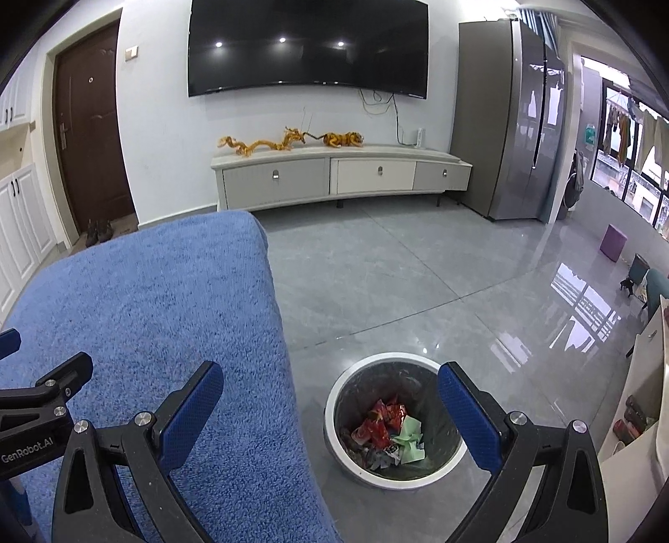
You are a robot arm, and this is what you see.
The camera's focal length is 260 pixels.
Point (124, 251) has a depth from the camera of 0.33m.
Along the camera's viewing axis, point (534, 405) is 0.59m out.
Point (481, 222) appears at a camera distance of 1.67m.
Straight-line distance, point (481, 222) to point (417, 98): 1.07m.
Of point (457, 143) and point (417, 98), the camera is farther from point (457, 143).
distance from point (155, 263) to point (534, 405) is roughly 1.06m
